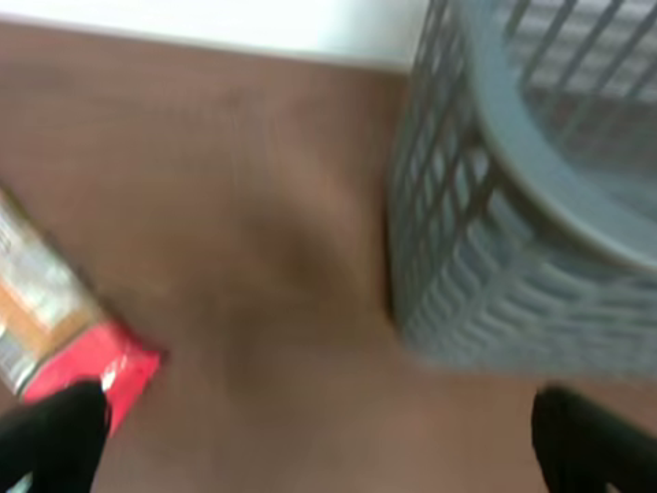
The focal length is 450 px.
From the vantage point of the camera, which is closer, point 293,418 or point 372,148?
point 293,418

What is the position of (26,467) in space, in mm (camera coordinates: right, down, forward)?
(-50, 37, 72)

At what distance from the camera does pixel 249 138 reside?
49.4cm

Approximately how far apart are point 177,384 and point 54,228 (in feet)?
0.618

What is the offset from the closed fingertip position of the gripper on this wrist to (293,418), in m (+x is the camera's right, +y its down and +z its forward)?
(-0.025, 0.104, 0.261)

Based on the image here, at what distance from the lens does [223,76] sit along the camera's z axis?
538 mm

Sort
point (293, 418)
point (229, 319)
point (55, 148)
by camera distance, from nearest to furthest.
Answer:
point (293, 418), point (229, 319), point (55, 148)

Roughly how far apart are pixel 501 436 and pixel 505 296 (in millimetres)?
217

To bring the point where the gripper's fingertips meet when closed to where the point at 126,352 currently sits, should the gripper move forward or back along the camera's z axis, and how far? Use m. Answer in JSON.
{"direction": "forward", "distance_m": 0.227}

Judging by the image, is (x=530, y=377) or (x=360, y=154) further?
(x=360, y=154)

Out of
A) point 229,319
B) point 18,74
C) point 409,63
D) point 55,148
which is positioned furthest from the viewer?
point 409,63

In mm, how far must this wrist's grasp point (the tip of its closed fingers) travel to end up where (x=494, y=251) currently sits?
138

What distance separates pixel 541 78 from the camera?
1.345ft

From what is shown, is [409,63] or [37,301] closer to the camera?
[37,301]

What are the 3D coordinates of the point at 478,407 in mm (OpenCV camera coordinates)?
(130, 140, 387)

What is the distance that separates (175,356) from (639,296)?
319 mm

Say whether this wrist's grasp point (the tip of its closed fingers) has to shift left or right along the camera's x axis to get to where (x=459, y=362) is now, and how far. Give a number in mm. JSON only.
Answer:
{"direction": "right", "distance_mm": 105}

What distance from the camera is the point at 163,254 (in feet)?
1.336

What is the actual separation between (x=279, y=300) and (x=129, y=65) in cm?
34.8

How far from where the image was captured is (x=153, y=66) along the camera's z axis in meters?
0.527

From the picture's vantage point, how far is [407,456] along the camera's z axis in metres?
0.357

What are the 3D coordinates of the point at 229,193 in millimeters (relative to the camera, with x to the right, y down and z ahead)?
(-101, -54, 454)

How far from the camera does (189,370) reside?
1.182 feet

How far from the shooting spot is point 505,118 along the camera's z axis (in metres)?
0.149

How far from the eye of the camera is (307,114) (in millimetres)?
530

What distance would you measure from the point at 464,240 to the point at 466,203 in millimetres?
19

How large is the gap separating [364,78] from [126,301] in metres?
0.402
